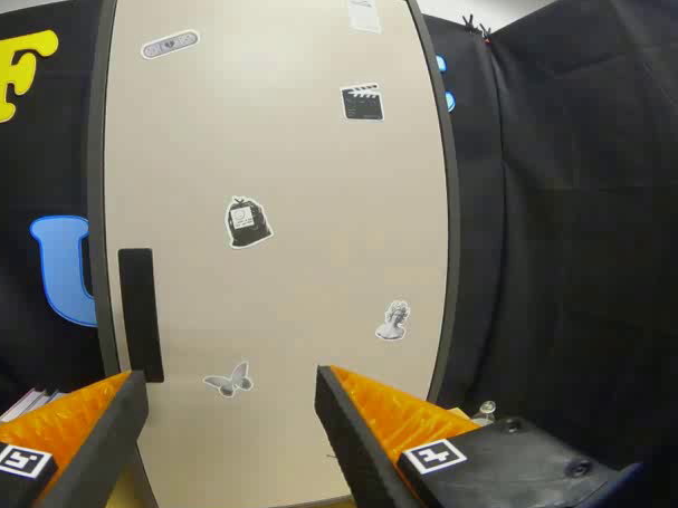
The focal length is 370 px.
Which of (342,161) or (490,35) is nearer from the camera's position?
(342,161)

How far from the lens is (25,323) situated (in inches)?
23.93

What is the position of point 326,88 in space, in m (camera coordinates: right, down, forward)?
(-0.004, -0.187, 0.333)

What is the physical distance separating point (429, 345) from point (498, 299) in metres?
0.81

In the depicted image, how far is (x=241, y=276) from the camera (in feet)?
1.08

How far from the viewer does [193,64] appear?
0.29 m

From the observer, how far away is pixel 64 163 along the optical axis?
615 millimetres

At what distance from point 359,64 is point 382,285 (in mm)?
265

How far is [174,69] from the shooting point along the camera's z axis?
0.28m

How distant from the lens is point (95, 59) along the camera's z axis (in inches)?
10.02

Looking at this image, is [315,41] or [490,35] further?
[490,35]

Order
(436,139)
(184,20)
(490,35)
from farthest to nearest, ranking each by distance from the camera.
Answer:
(490,35) → (436,139) → (184,20)

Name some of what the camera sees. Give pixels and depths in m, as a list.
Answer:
- dark vertical handle (140, 314): 0.300 m
- shoe cabinet (279, 249): 0.338 m

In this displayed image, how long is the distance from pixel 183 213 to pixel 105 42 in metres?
0.23

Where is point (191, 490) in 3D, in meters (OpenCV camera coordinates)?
(-0.153, 0.360, 0.351)

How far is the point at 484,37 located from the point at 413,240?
1.18m

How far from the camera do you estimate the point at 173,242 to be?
30.4 centimetres

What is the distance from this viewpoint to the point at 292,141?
1.077 feet
